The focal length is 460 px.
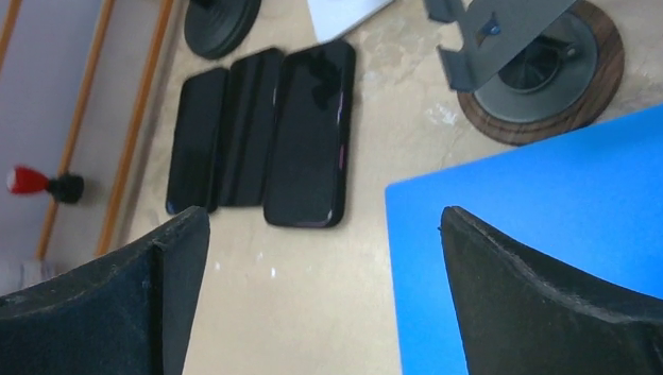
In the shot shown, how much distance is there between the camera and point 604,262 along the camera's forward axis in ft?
0.759

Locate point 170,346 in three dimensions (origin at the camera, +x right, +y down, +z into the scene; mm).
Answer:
(-40, 39, 114)

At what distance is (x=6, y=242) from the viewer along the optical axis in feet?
2.078

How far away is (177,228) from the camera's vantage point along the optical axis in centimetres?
12.1

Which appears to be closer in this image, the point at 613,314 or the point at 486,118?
the point at 613,314

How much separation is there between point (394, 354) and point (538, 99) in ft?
0.585

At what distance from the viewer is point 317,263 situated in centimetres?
35.0

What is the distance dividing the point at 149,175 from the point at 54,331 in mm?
486

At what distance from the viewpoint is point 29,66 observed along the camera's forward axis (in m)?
0.644

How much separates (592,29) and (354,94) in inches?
6.55

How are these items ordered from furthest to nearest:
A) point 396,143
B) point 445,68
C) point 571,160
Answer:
point 396,143, point 571,160, point 445,68

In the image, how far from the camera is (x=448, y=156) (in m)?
0.299

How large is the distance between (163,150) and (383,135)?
0.288m

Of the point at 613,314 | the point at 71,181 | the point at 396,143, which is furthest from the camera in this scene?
the point at 71,181

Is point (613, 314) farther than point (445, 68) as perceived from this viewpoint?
No

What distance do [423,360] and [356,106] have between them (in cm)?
18.5

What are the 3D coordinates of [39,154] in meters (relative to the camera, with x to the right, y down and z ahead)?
(-0.420, -0.048, 0.656)

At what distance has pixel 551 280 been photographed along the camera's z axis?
0.285 ft

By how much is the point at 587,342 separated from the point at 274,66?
37.5 cm

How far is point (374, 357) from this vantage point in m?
0.306

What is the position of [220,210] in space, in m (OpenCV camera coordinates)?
(-0.103, 0.021, 0.431)

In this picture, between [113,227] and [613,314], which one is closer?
[613,314]

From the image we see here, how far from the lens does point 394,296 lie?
0.303m
